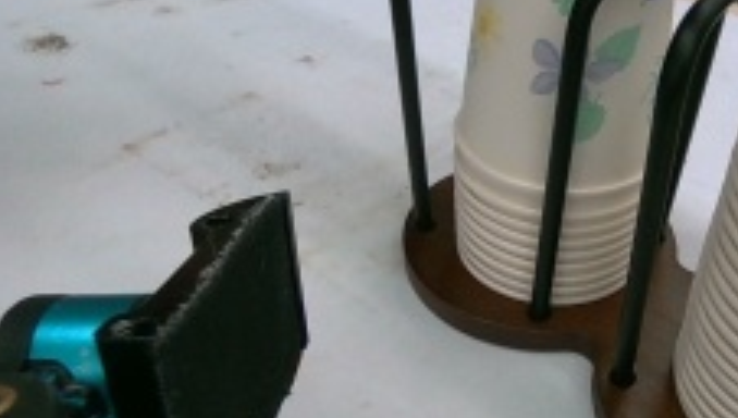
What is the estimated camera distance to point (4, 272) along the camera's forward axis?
0.300m

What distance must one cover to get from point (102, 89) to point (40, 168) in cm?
7.8

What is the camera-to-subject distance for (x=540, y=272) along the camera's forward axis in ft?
0.734

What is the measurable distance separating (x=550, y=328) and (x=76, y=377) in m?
0.177

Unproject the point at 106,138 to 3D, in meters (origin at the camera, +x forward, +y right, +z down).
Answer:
(0.379, -0.125, -0.033)

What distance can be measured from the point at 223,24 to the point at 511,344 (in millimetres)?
328

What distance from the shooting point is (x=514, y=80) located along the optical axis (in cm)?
20.6

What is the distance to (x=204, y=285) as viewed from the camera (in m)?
0.082

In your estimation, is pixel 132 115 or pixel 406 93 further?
pixel 132 115

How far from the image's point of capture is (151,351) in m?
0.071

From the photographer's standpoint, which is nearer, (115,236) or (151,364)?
(151,364)

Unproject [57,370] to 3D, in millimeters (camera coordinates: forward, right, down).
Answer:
(84, -34, 18)

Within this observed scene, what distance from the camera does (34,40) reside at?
0.481m

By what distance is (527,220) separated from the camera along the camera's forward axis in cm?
22.6

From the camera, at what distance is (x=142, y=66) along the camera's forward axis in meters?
0.443

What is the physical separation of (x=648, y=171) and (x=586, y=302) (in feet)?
0.286

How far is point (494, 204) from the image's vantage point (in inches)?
9.07

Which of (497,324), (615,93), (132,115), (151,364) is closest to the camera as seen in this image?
(151,364)

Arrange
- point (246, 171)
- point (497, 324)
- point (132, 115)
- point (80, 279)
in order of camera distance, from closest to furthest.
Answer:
point (497, 324)
point (80, 279)
point (246, 171)
point (132, 115)

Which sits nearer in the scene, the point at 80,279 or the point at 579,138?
the point at 579,138

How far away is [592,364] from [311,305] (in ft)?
0.344

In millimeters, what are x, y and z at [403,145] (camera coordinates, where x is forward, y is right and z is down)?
(354, 18, -31)

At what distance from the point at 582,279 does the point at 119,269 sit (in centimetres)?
17.8
